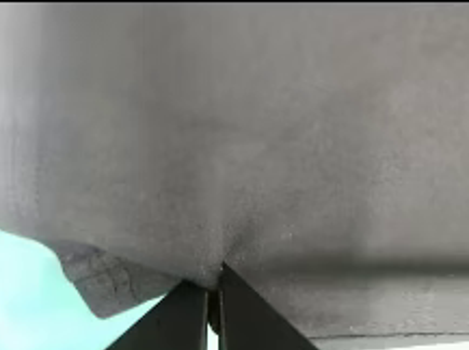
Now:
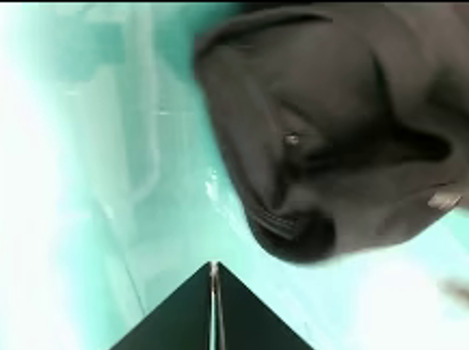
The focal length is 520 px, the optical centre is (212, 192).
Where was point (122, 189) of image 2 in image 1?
out of view
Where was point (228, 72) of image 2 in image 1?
out of view
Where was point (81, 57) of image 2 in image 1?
out of view
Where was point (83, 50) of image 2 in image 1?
out of view
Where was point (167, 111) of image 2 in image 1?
out of view
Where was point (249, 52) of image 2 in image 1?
out of view
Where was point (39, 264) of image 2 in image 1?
out of view
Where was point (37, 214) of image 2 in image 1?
out of view
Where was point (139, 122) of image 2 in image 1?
out of view
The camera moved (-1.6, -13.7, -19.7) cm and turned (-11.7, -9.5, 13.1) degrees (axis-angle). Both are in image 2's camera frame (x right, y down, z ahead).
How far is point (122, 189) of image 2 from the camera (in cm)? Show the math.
Same point in image 1: out of view, so can't triangulate
Estimated depth ≈ 32.3 cm
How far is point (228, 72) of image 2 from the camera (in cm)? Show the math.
Same point in image 1: out of view, so can't triangulate
Estimated depth ≈ 30.7 cm
